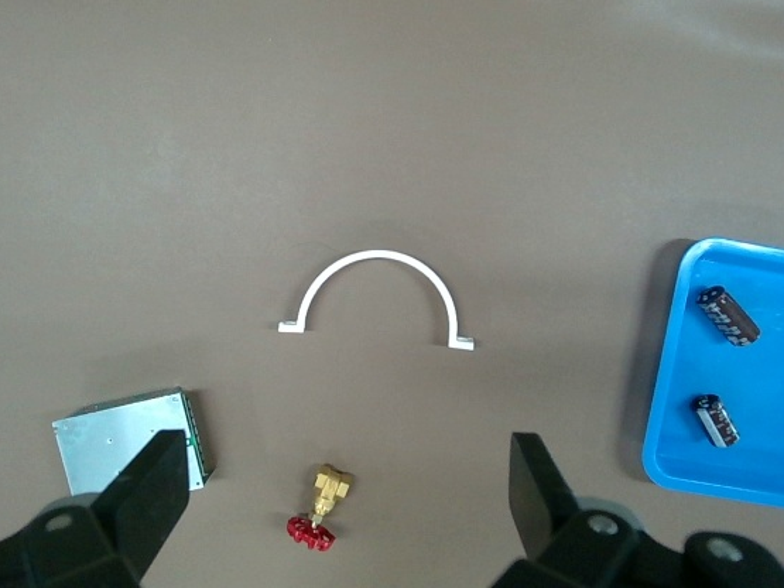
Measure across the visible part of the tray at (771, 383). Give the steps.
Actual size ≈ 26.0 cm
Opposite edges: (733, 498), (774, 249)
Apparent size = √((774 − 733)² + (498 − 249)²) = 252 px
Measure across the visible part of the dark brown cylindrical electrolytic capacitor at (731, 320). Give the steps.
Actual size ≈ 7.0 cm
Opposite edges: (704, 289), (751, 342)
Apparent size = √((751 − 704)² + (342 − 289)²) = 71 px
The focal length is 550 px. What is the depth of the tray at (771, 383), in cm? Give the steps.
Distance = focal length × actual size / apparent size = 550 × 26.0 / 252 = 56.7 cm
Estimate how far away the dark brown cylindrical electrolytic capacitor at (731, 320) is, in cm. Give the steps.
Distance = focal length × actual size / apparent size = 550 × 7.0 / 71 = 54.2 cm
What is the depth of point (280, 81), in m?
0.56
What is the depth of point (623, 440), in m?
0.59
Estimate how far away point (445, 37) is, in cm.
56.4
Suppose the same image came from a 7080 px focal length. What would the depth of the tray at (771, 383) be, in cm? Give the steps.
Distance = focal length × actual size / apparent size = 7080 × 26.0 / 252 = 730.5 cm
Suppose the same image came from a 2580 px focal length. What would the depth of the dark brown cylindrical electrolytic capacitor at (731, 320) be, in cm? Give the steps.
Distance = focal length × actual size / apparent size = 2580 × 7.0 / 71 = 254.4 cm
